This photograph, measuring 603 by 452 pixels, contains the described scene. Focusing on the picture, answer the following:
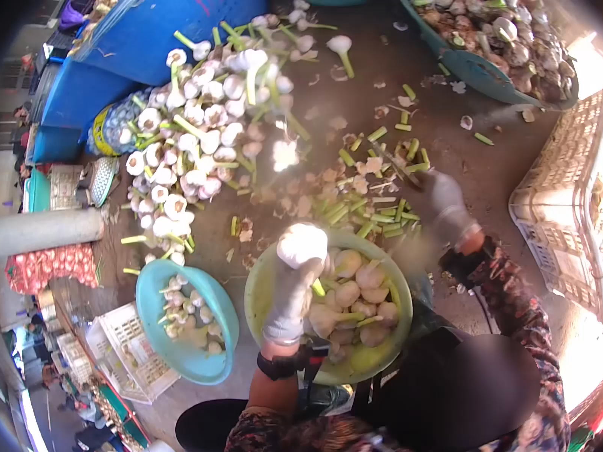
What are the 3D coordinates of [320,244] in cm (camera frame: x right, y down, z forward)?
(2.3, 2.2, 27.7)

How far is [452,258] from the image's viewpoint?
0.993 feet

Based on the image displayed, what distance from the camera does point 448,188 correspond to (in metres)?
0.286

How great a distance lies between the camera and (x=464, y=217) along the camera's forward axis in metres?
0.273

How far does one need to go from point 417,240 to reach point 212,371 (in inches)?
27.65

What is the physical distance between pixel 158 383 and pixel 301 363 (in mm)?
661

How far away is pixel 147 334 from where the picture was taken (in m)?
0.623

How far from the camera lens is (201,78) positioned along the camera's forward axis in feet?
1.421

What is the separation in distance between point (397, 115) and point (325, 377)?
24.93 inches

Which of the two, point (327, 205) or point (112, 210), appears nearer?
point (327, 205)

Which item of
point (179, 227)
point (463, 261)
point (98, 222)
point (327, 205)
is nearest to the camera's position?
point (463, 261)

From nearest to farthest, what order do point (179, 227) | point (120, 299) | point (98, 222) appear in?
point (179, 227) → point (98, 222) → point (120, 299)

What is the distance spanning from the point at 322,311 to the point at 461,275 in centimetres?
26.7

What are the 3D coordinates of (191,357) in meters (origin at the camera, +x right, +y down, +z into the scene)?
(-0.376, 0.436, 0.626)

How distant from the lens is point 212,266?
666 millimetres

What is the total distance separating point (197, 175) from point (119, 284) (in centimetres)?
74.6

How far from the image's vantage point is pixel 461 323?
1.499 feet

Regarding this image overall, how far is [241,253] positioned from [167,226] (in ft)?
0.780

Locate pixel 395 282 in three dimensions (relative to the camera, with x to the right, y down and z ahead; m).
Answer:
(0.174, 0.103, 0.399)

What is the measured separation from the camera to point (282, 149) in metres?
0.309

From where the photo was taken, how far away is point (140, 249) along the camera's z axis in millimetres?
790

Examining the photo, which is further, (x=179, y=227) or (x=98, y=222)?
(x=98, y=222)

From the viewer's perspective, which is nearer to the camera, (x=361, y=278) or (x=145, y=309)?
(x=361, y=278)
